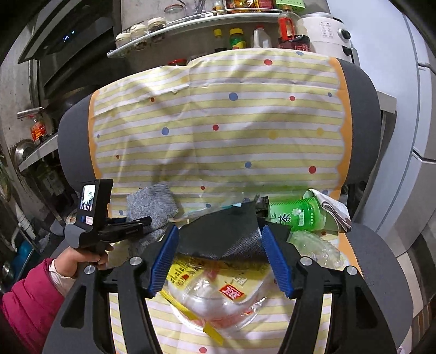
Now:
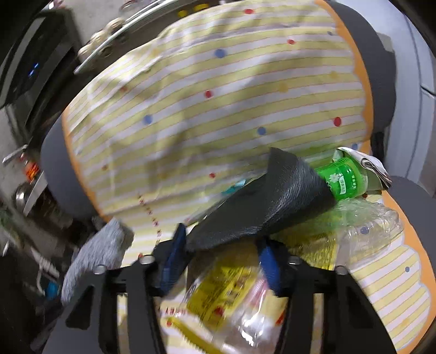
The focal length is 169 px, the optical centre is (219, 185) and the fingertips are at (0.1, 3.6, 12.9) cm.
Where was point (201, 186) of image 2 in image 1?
[192, 193]
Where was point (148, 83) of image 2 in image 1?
[173, 103]
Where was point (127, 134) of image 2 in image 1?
[146, 137]
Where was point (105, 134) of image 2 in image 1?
[126, 130]
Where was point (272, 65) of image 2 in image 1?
[270, 115]
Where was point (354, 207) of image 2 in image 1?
[307, 239]
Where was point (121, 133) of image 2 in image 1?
[141, 134]
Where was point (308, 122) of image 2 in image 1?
[286, 166]
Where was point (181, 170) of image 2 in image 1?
[180, 177]
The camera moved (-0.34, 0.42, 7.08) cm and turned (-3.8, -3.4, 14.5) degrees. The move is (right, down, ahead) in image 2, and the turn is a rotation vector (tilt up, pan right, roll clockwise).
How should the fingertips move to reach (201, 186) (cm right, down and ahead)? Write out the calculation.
Same point in image 1: (192, 193)
Lens distortion: small
Corrected for the turn = (192, 193) rotated by (3.8, 3.4, -14.5) degrees = (204, 187)
Shift in x = 204 − 201 = 3 px, too small to triangulate
Depth ≈ 27.5 cm
Right of the camera = (x − centre x) × depth / focal length = (201 − 219) × 27.5 / 169 = -2.9 cm
Down from the camera = (y − centre y) × depth / focal length = (186 − 185) × 27.5 / 169 = 0.2 cm
From the fingertips = (right, down, depth) − fingertips = (-2.9, 0.2, 27.5) − (0.1, 3.6, 12.9) = (-3.0, -3.4, 14.6) cm
Between the fingers? no
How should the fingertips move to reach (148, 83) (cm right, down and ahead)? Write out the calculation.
Same point in image 1: (173, 103)
Lens distortion: too large to triangulate
Depth ≈ 18.8 cm
Right of the camera ≈ -10.0 cm
Down from the camera ≈ -14.3 cm
From the fingertips = (right, down, depth) − fingertips = (-10.0, -14.3, 18.8) − (0.1, 3.6, 12.9) = (-10.1, -17.9, 5.9) cm
Between the fingers? no
